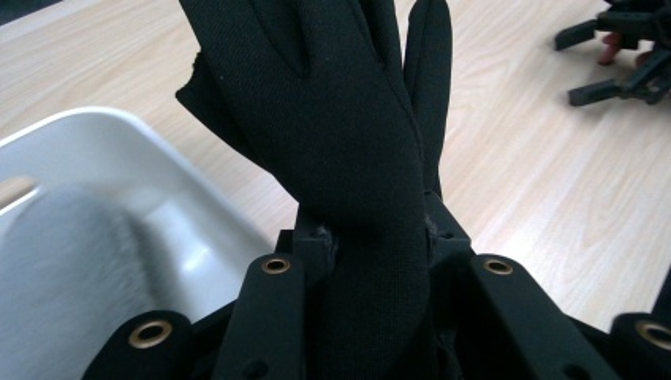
Q: Hey, which is nearer the camera, the point at (62, 76) or the black glove located at (333, 119)?
A: the black glove located at (333, 119)
Q: What depth would a depth sensor at the camera report for the point at (538, 165)?
A: 339 millimeters
Q: does the point at (543, 21) exceed 210 millimeters in distance from the camera
Return a boolean.
A: true
